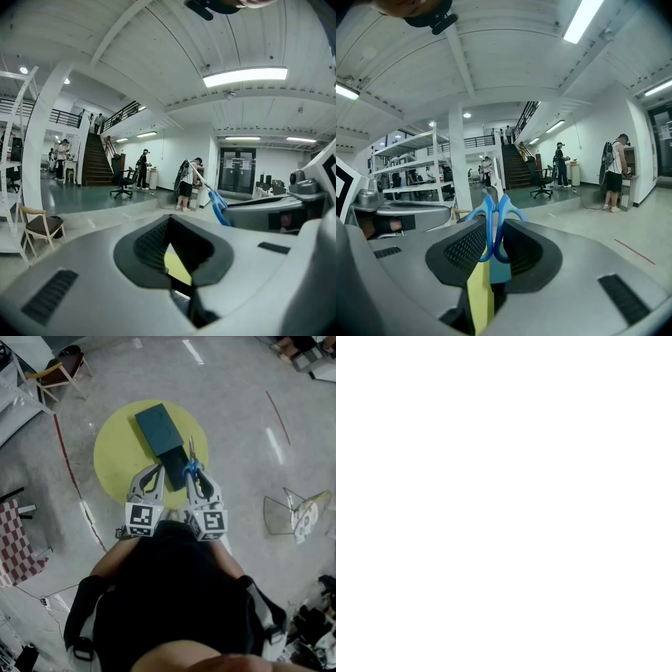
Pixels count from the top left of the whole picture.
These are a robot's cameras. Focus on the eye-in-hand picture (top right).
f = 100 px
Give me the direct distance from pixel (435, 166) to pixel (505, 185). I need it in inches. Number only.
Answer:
104.6
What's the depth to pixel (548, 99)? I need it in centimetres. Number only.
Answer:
187.4
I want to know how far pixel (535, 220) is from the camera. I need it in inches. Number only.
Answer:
70.6
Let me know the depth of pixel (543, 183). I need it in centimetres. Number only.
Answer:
238.5
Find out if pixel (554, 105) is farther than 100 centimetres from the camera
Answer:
yep
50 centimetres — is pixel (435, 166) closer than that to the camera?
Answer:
nope
